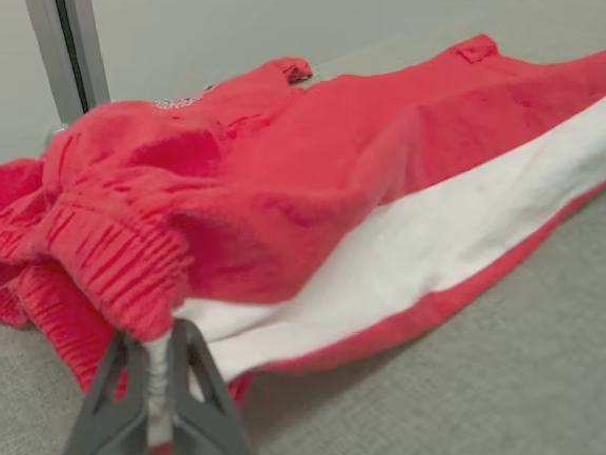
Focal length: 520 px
> depth of the spot at pixel [426, 209]
Around 21.2 centimetres.
> How much farther into the scene does the spot at pixel [139, 81] lie than the spot at pixel [279, 414]?
Roughly 45.1 centimetres farther from the camera.
> Tell me if the spot at pixel [253, 399] is nearer to the camera than 8 centimetres.
No.
> camera-to-spot at pixel [521, 145] minus camera-to-spot at pixel [136, 330]?
The gap is 14.6 centimetres.
